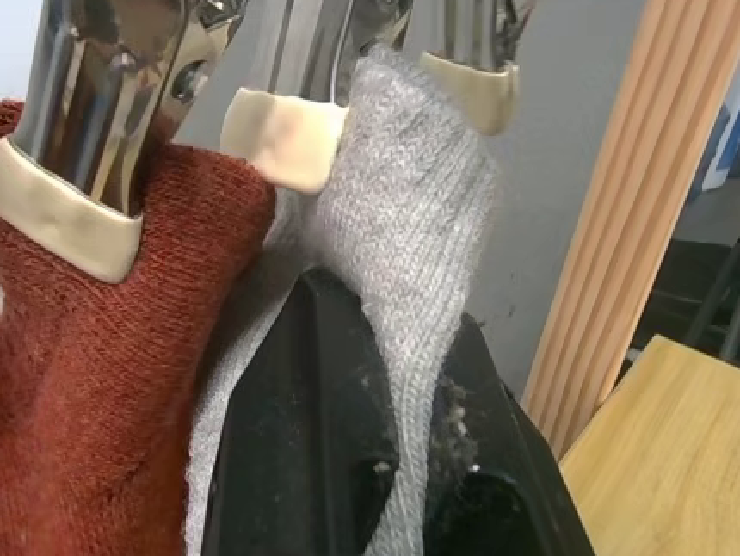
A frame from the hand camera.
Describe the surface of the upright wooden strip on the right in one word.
Grooved
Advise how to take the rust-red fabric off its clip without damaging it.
Open the clip's jaws before pulling the fabric away, so that it doesn't stretch or snag.
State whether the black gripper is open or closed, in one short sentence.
The gripper is closed on a piece of fabric.
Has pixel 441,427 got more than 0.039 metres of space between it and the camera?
yes
